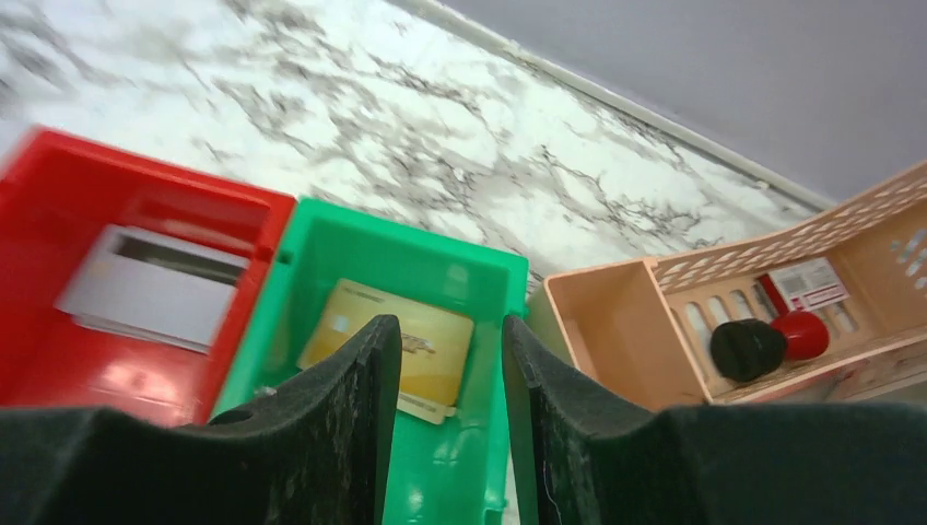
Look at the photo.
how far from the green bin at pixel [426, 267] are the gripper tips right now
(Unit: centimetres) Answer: About 10.6 cm
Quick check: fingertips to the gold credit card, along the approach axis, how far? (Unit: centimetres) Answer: About 7.2 cm
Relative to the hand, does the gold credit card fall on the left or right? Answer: Left
